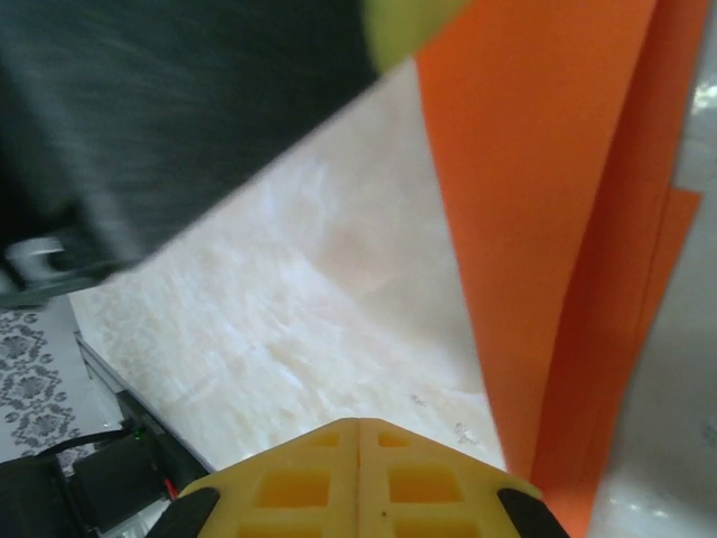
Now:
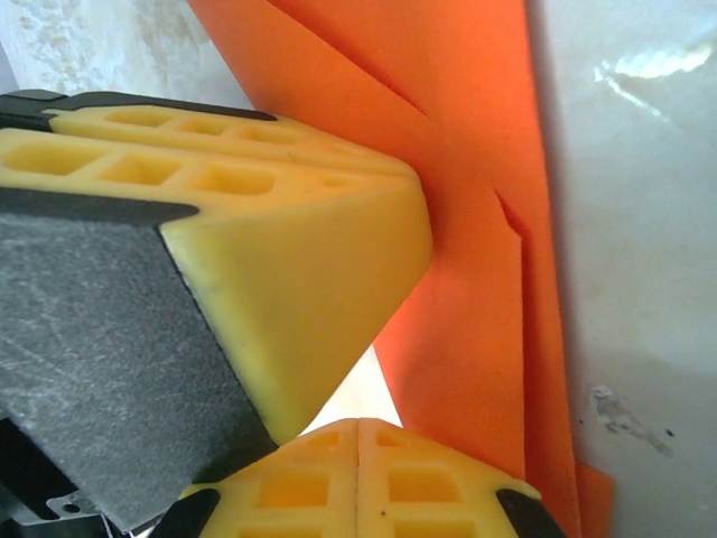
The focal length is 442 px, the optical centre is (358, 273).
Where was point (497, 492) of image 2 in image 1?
on the gripper
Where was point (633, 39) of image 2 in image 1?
out of view
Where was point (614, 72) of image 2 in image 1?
out of view
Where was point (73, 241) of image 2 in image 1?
out of view
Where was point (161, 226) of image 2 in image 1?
out of view
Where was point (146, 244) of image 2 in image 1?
out of view
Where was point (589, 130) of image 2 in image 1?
out of view
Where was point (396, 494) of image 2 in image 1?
on the gripper
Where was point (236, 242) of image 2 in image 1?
out of view
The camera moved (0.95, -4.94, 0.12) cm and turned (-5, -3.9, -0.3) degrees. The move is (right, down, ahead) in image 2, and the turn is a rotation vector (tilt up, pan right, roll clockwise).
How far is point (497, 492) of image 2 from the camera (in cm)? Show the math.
In image 1: it moves with the camera, so can't triangulate
Depth by eye ~ 6.2 cm
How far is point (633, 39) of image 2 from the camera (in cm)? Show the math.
In image 1: out of view, so can't triangulate
Depth by eye ~ 4.7 cm
